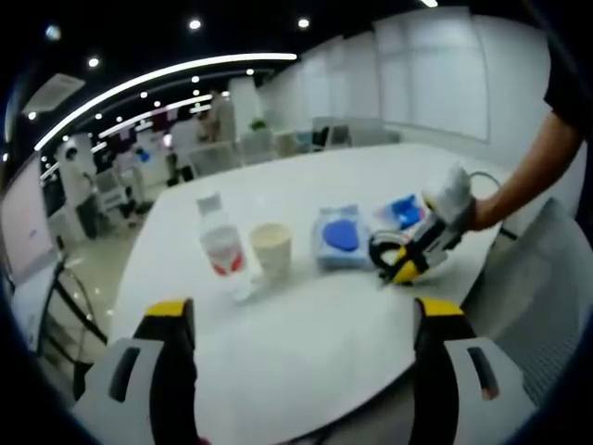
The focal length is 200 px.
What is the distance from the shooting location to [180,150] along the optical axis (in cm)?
221.8

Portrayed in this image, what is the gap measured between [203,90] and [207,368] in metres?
6.670

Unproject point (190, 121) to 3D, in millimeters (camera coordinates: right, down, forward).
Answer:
(-1537, -1333, 2132)

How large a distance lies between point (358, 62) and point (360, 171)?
2.965m

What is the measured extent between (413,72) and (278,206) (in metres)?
2.724

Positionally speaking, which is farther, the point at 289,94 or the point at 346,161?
the point at 289,94

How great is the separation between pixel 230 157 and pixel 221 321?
1474 millimetres

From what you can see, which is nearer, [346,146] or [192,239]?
[192,239]

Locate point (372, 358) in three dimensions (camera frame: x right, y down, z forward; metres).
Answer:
(0.088, 0.175, 0.191)

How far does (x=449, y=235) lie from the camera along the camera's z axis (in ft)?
0.771

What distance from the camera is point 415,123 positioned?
6.852 ft

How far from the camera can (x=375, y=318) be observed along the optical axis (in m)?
0.244

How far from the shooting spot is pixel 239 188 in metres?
0.790

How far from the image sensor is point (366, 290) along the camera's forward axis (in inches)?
11.57

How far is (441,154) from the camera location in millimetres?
1328

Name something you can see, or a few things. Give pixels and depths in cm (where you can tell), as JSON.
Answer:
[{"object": "bottle", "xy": [221, 246], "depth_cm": 24.1}, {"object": "cable", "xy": [382, 251]}, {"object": "wipes pack", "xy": [340, 235], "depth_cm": 41.5}, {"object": "small blue packet", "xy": [402, 212], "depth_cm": 47.0}]

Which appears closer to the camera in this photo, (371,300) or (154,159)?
(371,300)

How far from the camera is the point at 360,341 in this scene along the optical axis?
8.50 inches
